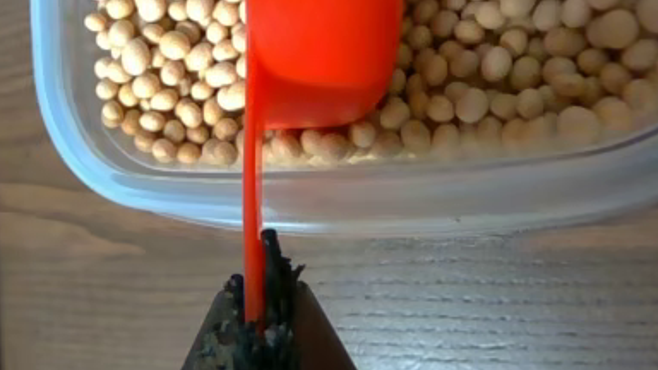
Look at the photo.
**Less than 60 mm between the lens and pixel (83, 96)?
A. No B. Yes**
A

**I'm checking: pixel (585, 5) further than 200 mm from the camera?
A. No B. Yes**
A

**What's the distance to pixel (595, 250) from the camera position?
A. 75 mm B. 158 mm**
B

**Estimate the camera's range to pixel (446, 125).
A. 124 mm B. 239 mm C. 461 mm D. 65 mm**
A

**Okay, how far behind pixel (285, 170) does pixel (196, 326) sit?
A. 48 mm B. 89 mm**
B

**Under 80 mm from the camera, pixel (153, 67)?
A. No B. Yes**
A

